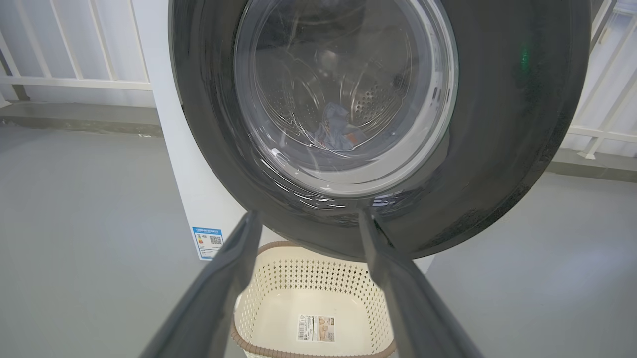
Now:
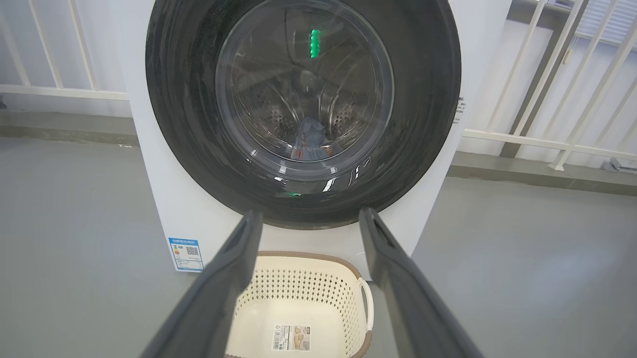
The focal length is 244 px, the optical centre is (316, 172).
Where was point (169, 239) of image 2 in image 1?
[193, 229]
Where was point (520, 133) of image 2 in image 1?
hidden
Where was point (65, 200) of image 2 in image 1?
[90, 190]
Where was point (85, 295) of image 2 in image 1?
[113, 283]
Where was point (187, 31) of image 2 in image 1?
[209, 12]
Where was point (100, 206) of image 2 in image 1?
[124, 196]
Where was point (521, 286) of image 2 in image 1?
[551, 280]
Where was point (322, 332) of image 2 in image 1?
[347, 323]
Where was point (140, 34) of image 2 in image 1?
[160, 17]
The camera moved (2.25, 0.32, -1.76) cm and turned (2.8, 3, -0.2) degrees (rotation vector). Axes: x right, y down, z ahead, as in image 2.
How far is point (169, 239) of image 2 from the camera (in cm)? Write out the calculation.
Same point in image 1: (193, 229)
Lens distortion: small
Corrected for the turn = (193, 229) rotated by (-2.8, -3, 0.2) degrees = (175, 243)
Parallax in x = 175 - 169 = 6 px, too small to triangulate
Depth ≈ 52.4 cm
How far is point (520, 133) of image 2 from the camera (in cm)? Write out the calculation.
Same point in image 1: hidden, so can't triangulate
Depth ≈ 123.2 cm
